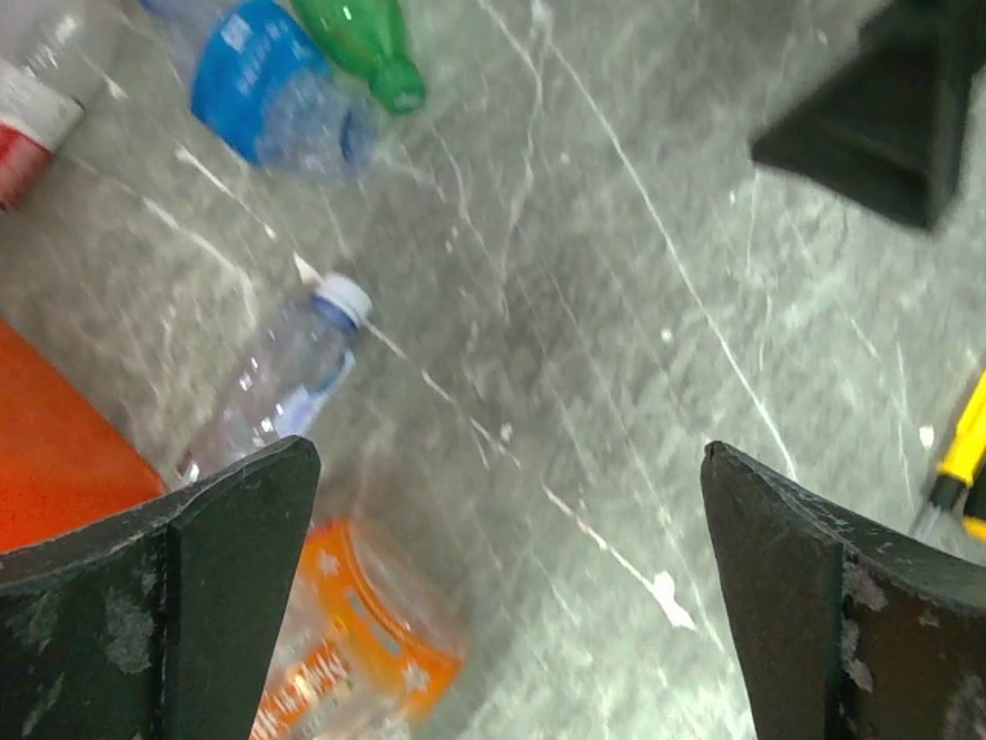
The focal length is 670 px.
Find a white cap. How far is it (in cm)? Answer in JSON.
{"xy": [338, 289], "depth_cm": 37.8}
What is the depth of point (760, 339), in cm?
39.8
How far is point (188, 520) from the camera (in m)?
0.10
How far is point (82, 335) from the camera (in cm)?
41.9
